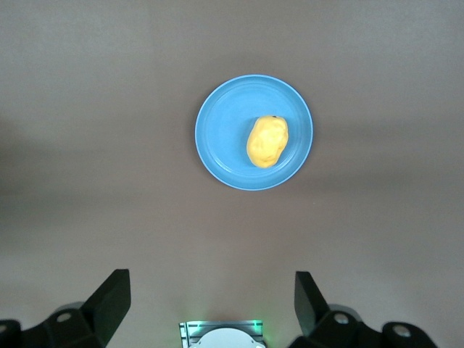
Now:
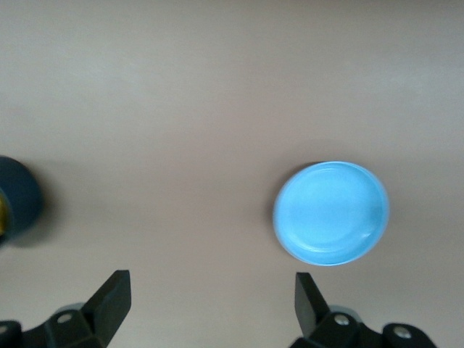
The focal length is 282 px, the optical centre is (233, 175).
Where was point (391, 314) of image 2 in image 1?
[328, 233]
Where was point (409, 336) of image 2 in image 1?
on the gripper
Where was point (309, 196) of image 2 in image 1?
[227, 116]
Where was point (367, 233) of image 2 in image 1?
[293, 151]
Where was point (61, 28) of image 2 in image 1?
out of view
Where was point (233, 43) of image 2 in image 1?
out of view
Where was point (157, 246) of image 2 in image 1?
[82, 183]
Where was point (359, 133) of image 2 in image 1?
[273, 39]
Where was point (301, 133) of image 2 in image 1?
[210, 44]
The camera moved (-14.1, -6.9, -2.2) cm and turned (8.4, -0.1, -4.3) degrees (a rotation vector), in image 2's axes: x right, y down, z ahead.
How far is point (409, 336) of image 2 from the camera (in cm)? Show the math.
Match in image 1: it moves with the camera, so can't triangulate
Estimated depth ≈ 9.2 cm
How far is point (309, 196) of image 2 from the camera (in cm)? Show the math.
Match in image 1: (227, 116)
Lens distortion: small
With the camera's turn undone = (227, 116) rotated by (-8.4, 0.1, 4.3) degrees = (230, 158)
Parallax in x = 230 − 309 = -79 px
Pixels from centre = 230 − 233 = -3 px
Depth = (focal length × move right − pixels from centre × move ahead) ÷ parallax = (282 × (-14.1) − (-3) × (-2.2)) ÷ (-79) = (-3976.2 − 6.6) ÷ (-79) = -3982.8 ÷ (-79) = 50.4 cm
